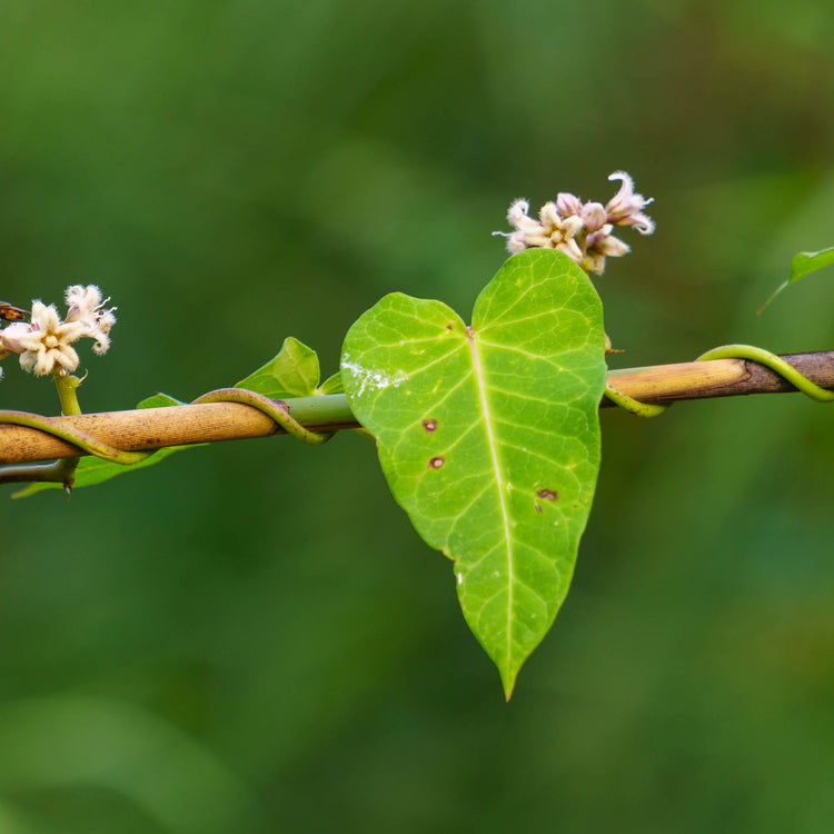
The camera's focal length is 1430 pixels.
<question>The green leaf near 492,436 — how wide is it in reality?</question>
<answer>3.2 cm</answer>
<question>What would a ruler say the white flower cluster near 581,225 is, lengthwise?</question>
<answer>2.5 cm</answer>
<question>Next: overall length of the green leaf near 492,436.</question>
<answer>6.0 cm</answer>
